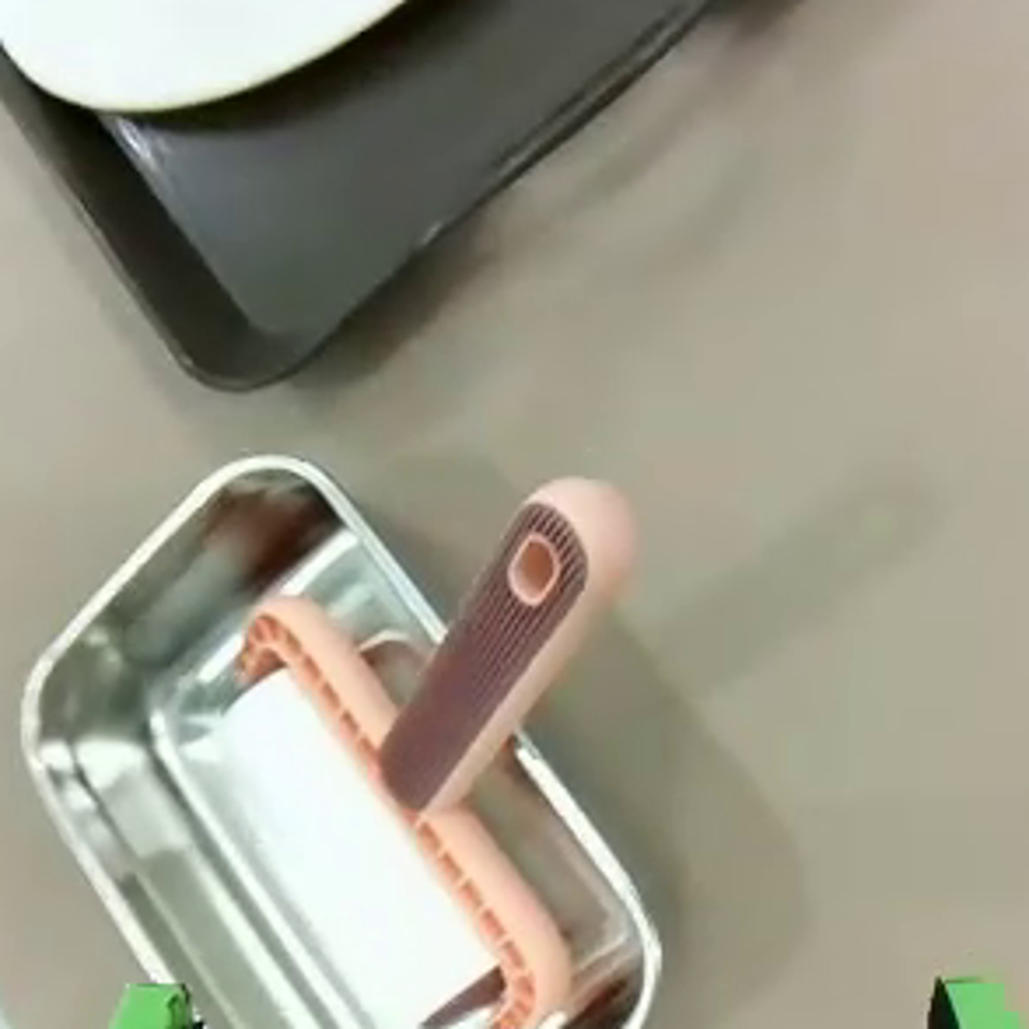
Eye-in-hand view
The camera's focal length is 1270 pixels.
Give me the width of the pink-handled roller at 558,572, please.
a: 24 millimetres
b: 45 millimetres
a
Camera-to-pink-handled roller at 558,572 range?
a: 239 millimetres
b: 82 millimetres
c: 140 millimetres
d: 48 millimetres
a
